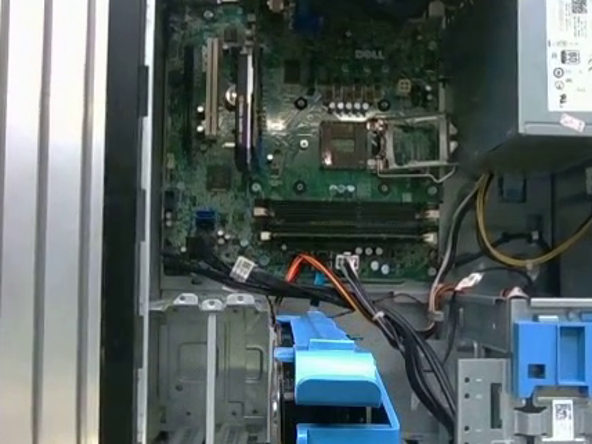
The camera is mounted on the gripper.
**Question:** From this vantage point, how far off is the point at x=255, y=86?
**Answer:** 42.4 cm

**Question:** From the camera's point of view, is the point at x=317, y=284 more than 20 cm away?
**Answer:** yes

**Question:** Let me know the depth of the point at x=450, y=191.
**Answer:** 50.5 cm

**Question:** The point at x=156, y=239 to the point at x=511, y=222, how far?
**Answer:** 31.5 cm

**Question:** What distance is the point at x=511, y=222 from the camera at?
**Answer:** 50.4 cm

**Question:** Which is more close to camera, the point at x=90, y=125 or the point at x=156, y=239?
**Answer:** the point at x=156, y=239

